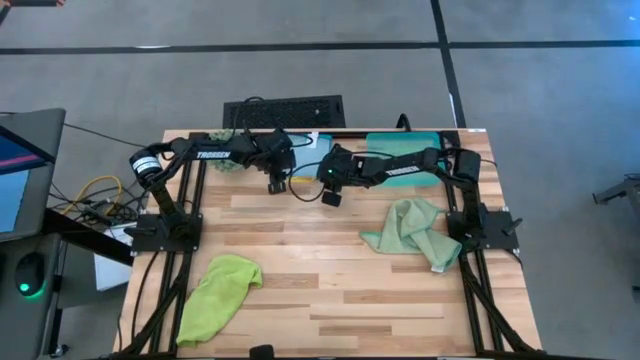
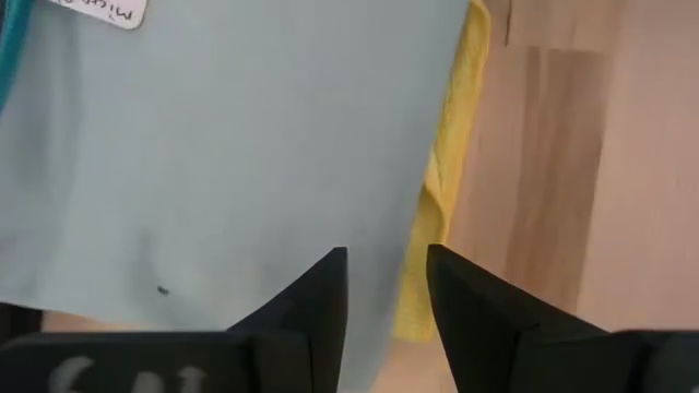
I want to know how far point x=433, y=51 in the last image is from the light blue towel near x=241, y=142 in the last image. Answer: 0.084 m.
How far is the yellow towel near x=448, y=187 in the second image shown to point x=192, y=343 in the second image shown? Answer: 0.112 m.
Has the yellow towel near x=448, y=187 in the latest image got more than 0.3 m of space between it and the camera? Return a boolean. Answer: False
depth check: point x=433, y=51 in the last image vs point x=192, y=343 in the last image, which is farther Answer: Point x=433, y=51 in the last image.
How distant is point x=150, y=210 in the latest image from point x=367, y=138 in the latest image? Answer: 0.099 m.
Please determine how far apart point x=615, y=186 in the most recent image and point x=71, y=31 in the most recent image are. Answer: 0.230 m.
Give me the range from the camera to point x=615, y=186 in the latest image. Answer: 0.126 m.
